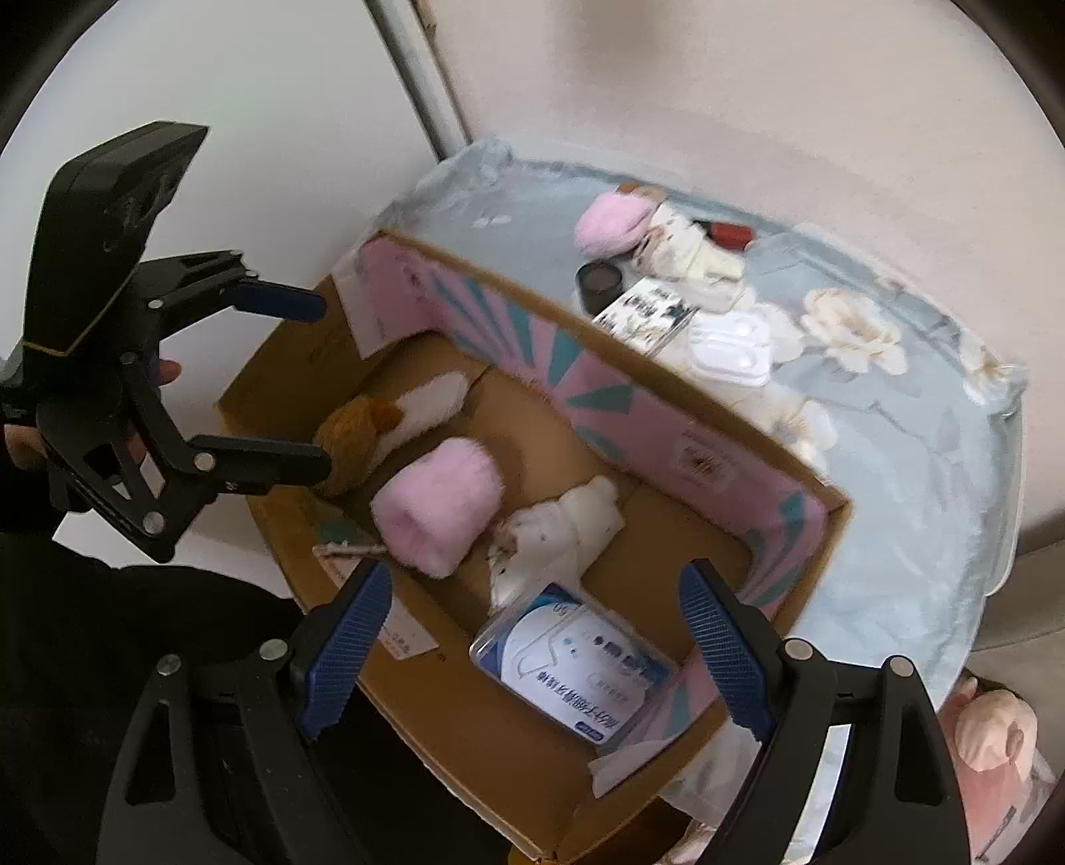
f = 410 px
Input: Compared with panning left, does panning the camera right carry less or more chance of the white case located at column 729, row 350 blocking the middle of the view?
Output: more
Input: After a top-bottom mirror of this image, would the part of the white case located at column 729, row 350 sit in the right or left half?
Output: right
